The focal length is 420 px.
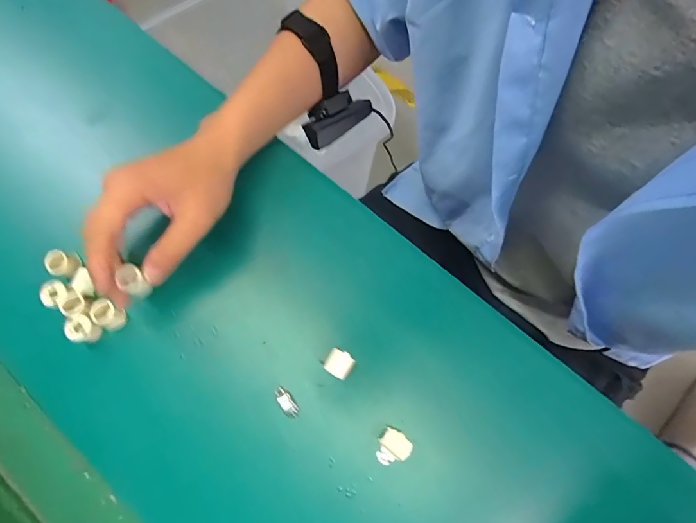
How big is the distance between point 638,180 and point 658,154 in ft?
0.074

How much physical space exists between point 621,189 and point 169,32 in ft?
3.262

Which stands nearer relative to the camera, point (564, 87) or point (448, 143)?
point (564, 87)

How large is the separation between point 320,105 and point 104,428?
0.338 metres

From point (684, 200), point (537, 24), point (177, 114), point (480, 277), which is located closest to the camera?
point (684, 200)

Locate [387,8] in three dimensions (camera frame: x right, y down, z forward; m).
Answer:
(0.032, -0.203, 0.337)

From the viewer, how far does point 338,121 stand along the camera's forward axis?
1.375 ft

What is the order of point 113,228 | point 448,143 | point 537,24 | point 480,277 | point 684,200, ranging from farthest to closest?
1. point 480,277
2. point 448,143
3. point 113,228
4. point 537,24
5. point 684,200

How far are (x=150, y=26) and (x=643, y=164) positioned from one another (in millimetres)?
993

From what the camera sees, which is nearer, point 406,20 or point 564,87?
point 564,87

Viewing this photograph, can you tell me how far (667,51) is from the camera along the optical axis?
192 mm

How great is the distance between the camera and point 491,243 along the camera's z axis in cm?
39.3

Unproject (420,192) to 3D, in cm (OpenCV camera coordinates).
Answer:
(9.6, -9.1, 55.5)

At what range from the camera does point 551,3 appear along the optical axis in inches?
8.85

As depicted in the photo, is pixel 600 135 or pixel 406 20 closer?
pixel 600 135

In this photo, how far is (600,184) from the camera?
284mm

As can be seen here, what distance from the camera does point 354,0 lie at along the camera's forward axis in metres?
0.374

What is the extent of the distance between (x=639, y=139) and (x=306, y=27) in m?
0.287

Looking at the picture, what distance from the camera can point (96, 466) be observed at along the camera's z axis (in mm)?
327

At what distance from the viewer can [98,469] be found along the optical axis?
32.7 cm

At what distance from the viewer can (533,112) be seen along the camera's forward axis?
264mm

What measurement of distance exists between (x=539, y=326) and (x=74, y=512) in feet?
1.539

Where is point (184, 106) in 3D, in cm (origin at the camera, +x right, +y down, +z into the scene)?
(-32.6, -31.0, 84.2)
